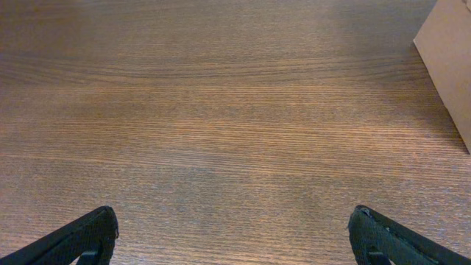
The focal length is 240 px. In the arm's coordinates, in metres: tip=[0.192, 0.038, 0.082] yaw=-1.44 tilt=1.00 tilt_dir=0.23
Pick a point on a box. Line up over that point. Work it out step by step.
Box: pixel (442, 40)
Where the gripper would land: (253, 244)
Offset right in the image: about 0.173 m
Offset up in the image: about 0.155 m
Image right, in the arm's axes = (cos(yaw), sin(yaw)) = (cos(-1.44), sin(-1.44)) = (0.130, -0.991)
Image up, in the arm's axes = (-sin(yaw), cos(yaw)) = (0.991, 0.130)
Move = offset right * image right + offset up * image up = 0.173 * (0.130, -0.991) + 0.155 * (0.991, 0.130) = (0.176, -0.151) m
New position = tip + move = (0.192, 0.038) + (0.176, -0.151) = (0.368, -0.113) m
Length of the move = sqrt(0.176^2 + (-0.151)^2) = 0.232 m
Already lined up (within 0.02 m)? 0.232 >= 0.02, so no
